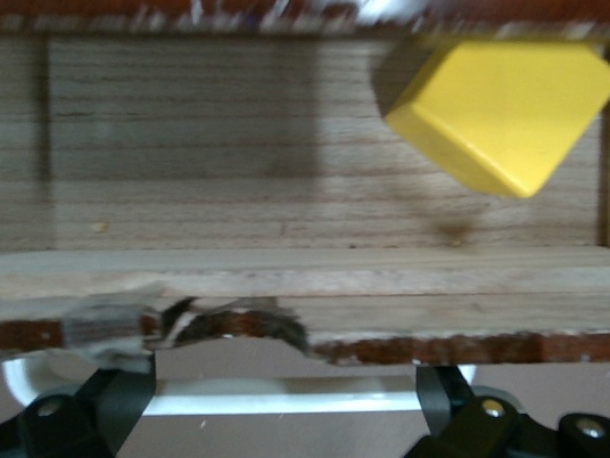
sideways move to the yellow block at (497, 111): right by 66 mm
